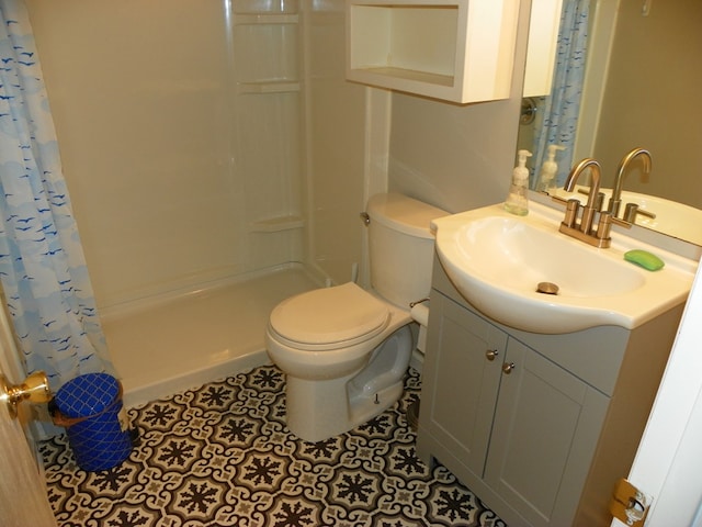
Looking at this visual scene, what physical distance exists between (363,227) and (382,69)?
2.28 ft

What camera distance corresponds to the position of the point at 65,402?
1847mm

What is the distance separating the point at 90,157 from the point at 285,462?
160 cm

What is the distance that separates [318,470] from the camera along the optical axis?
195 cm

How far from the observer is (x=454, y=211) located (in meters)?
2.02

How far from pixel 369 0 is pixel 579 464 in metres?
1.51

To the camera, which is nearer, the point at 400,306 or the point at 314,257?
the point at 400,306

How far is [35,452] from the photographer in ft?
6.29

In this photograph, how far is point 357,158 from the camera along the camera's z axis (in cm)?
241

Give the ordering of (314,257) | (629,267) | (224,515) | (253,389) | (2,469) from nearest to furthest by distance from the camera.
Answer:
(2,469) → (629,267) → (224,515) → (253,389) → (314,257)

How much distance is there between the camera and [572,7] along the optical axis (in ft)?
4.95

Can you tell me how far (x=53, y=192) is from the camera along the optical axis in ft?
6.02

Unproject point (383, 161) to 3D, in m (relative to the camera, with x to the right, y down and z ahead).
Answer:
(0.13, -0.42, 2.31)

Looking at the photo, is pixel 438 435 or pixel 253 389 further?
pixel 253 389

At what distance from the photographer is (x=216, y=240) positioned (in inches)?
117

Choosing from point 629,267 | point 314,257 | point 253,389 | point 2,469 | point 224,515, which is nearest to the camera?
point 2,469

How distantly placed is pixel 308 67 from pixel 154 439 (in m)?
1.76

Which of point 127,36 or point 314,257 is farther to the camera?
point 314,257

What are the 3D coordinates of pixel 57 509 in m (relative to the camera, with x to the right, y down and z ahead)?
(-0.95, 0.79, 1.81)

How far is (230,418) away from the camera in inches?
85.4

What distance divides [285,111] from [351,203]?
2.26 ft

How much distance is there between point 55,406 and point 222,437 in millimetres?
575

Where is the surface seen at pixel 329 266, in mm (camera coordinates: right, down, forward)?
(-111, 14, 2895)
